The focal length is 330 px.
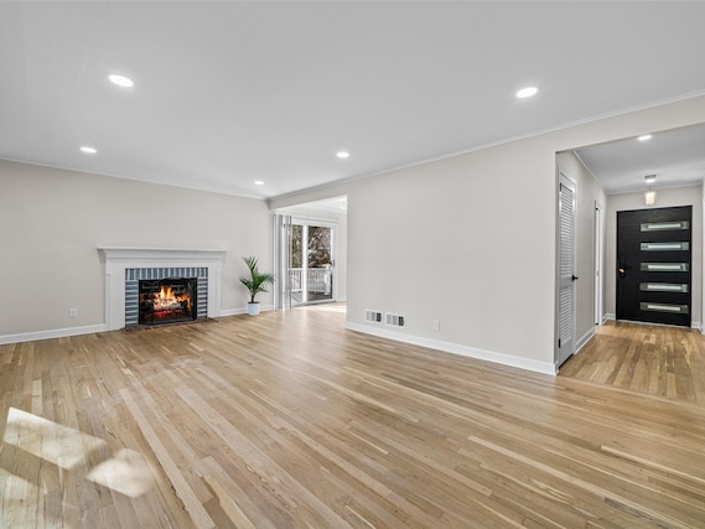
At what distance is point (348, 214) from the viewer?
5458 mm

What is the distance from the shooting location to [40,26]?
1937mm

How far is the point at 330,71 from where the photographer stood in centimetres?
236

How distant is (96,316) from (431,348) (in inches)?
205

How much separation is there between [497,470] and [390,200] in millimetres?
3709

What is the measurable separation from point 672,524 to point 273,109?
369 cm

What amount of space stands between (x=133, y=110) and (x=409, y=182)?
10.7 ft

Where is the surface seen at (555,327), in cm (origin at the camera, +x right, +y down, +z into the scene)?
(210, 65, 335)

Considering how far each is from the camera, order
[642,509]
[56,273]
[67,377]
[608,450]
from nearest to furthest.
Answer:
[642,509] → [608,450] → [67,377] → [56,273]

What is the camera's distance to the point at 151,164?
478 cm

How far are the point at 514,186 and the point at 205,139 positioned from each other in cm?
352

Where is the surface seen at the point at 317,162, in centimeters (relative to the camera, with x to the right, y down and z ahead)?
(-48, -142, 459)

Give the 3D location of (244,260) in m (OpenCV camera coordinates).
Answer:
(-2.31, -0.08, 7.06)

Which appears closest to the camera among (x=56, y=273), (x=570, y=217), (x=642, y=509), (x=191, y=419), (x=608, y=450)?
(x=642, y=509)

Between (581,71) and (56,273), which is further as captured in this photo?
(56,273)

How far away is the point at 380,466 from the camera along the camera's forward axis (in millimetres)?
1870

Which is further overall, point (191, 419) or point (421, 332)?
point (421, 332)

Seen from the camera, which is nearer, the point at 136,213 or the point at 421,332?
the point at 421,332

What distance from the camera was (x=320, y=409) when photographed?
2578 millimetres

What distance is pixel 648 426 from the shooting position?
2.30 m

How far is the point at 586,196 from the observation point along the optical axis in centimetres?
461

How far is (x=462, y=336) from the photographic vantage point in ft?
13.2

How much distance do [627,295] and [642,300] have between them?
23cm
